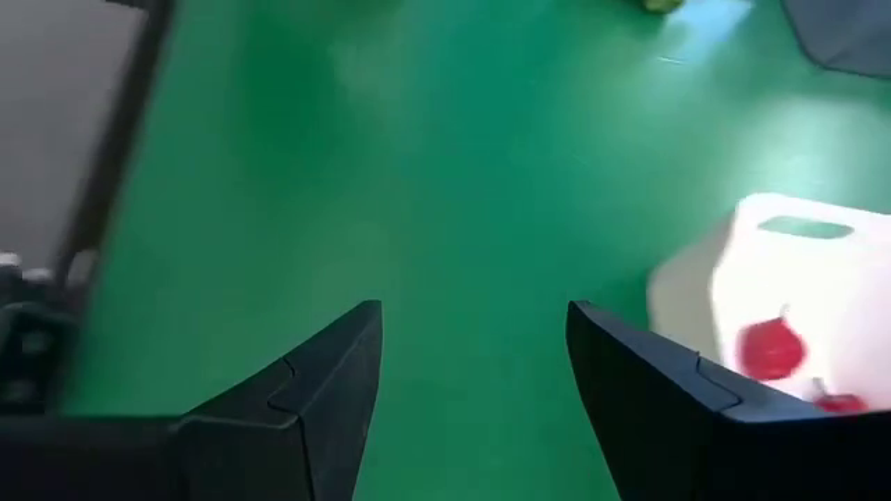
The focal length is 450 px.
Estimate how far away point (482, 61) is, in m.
0.336
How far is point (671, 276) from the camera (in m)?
0.270
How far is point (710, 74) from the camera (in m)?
0.390
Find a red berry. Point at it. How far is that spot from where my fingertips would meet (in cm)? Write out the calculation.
Where the fingertips would meet: pixel (487, 329), depth ≈ 10.9 cm
Red berry: pixel (771, 345), depth ≈ 26.7 cm
Ahead = object depth − fingertip depth = 26.7 − 10.9 = 15.8 cm
Right of the fingertips ≈ 18.6 cm
Down from the fingertips ≈ 3.8 cm
Total distance = √(ahead² + right² + down²) = √(15.8² + 18.6² + 3.8²) = 24.7 cm
